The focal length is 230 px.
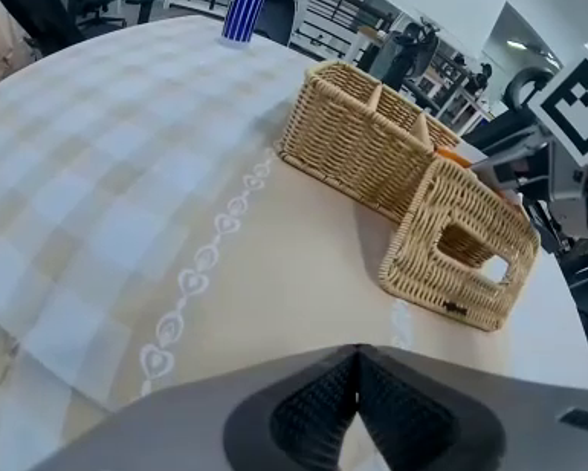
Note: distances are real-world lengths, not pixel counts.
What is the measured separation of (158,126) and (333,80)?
0.205 metres

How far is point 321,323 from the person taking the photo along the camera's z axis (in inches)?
6.05

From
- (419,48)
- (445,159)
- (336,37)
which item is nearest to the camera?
(445,159)

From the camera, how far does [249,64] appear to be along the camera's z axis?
35.4 centimetres

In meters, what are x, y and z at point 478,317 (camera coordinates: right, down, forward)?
(0.184, 0.087, 0.178)

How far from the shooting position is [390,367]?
75 mm

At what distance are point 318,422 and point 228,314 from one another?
3.44 inches

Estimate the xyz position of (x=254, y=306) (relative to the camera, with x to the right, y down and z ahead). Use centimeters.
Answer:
(-2.6, 4.5, 14.9)

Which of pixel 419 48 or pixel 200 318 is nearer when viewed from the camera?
pixel 200 318

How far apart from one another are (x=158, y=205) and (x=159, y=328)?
8.6 cm

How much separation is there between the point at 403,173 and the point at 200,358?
0.213 meters

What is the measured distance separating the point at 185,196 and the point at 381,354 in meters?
0.171

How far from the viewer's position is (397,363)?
3.06 inches

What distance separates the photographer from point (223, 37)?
1.263 feet

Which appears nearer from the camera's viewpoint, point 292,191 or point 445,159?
point 445,159

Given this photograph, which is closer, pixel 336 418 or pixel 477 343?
pixel 336 418

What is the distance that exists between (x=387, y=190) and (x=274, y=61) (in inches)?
14.60

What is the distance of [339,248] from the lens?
19.5 cm

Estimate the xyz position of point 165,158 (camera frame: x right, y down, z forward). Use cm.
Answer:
(-11.3, -6.5, 19.3)

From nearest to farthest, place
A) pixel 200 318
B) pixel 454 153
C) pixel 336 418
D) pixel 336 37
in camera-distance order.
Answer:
pixel 336 418
pixel 200 318
pixel 454 153
pixel 336 37

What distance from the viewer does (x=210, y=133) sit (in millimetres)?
226

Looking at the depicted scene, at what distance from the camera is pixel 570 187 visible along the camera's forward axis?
0.319ft

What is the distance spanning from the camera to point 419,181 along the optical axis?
0.193 m
